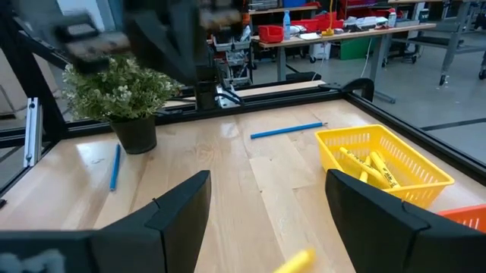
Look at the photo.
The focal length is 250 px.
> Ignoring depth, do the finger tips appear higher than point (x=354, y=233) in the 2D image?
Yes.
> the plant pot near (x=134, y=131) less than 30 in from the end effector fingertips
yes
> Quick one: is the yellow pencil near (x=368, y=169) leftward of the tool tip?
no
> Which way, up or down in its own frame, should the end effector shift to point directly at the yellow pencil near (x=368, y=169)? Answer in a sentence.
For pointing at the yellow pencil near (x=368, y=169), the required vertical shift in the tool frame is down.
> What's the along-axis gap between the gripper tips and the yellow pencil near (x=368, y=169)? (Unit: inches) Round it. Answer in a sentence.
To be level with the yellow pencil near (x=368, y=169), the gripper must still advance 9 in.
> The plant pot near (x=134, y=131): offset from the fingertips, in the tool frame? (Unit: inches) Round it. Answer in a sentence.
Measured from the fingertips in gripper coordinates, the plant pot near (x=134, y=131) lies 9 in left, 4 in down and 13 in forward.
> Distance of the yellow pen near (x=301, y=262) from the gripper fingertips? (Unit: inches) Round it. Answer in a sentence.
The yellow pen near (x=301, y=262) sits 8 in from the gripper's fingertips.
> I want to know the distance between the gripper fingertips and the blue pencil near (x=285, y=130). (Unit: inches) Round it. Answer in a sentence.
Measured at the fingertips, my distance to the blue pencil near (x=285, y=130) is 17 in.
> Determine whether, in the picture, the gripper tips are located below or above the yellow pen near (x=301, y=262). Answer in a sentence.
In the picture, the gripper tips are above the yellow pen near (x=301, y=262).
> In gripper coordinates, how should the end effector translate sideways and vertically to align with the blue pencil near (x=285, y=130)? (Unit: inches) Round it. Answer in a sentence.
Aligning the claw with the blue pencil near (x=285, y=130) in the end effector's frame takes 3 in right and 5 in down.
